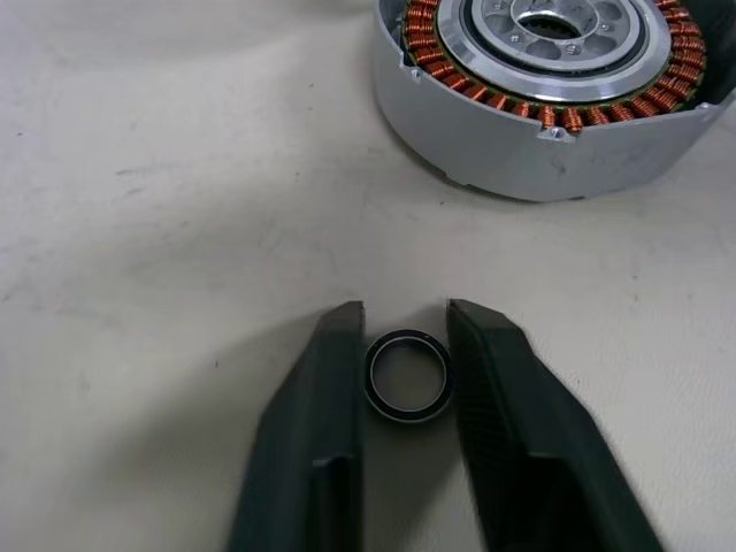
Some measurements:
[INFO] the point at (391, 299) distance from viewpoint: 10.5 cm
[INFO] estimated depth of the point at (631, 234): 11.2 cm
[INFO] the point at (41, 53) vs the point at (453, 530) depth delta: 6.9 cm
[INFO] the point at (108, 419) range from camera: 9.3 cm
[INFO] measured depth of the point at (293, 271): 10.9 cm
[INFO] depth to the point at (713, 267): 10.8 cm
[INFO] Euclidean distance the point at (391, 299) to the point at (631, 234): 6.4 cm
